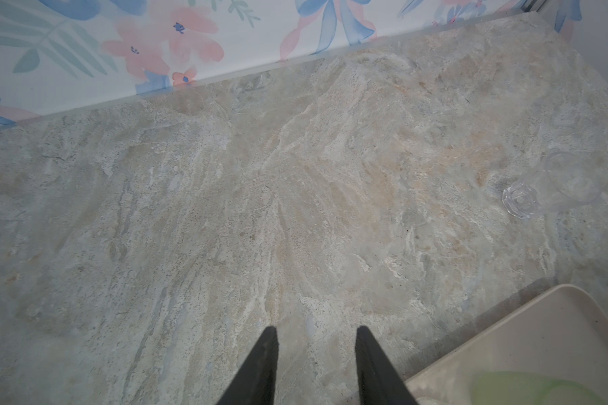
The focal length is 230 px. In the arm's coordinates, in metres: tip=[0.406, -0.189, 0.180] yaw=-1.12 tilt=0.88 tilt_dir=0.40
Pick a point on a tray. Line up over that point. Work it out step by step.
Tray: pixel (548, 333)
Spot straight below the gripper: (307, 323)
Error right in the picture ≈ 0.281 m
Error up in the picture ≈ -0.012 m
Picture right, in the arm's axes = (cos(yaw), sin(yaw)) = (cos(-1.12), sin(-1.12)) = (0.436, -0.900)
Picture up, in the arm's axes = (-sin(yaw), cos(yaw)) = (0.900, 0.436)
Move = error right * picture right + error up * picture up = 0.281 * (0.436, -0.900) + (-0.012) * (0.900, 0.436) = (0.112, -0.258) m
Goal = tip + move = (0.406, -0.189) + (0.112, -0.258) = (0.518, -0.447) m
Distance to move = sqrt(0.112^2 + (-0.258)^2) = 0.281 m
Lined up before moving (within 0.02 m)? 0.281 >= 0.02, so no
